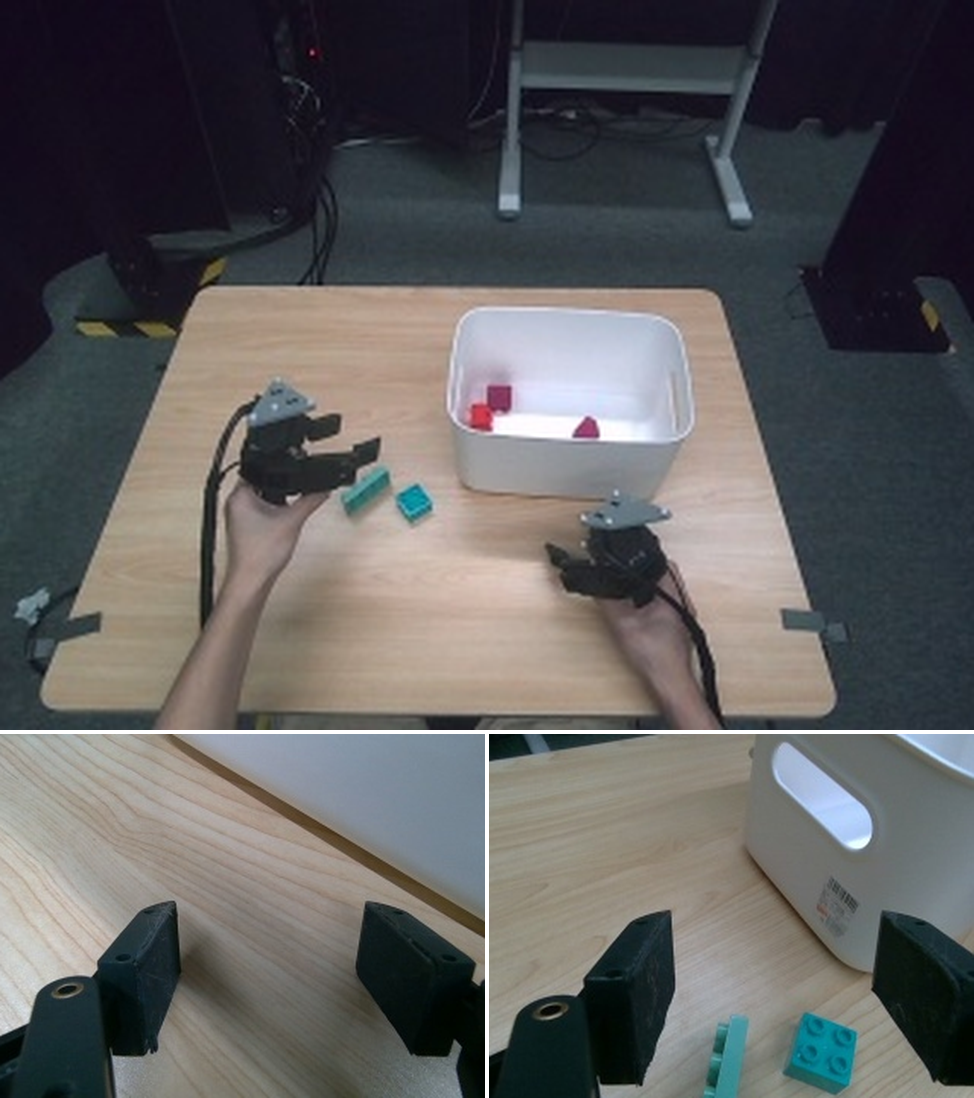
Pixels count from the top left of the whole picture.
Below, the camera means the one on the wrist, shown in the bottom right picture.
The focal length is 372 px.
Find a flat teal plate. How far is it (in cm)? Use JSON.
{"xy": [725, 1067], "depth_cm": 17.3}
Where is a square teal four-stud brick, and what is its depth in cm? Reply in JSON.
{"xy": [819, 1049], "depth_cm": 19.6}
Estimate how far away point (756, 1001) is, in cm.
23.1
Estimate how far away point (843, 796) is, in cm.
36.1
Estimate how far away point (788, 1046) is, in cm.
21.7
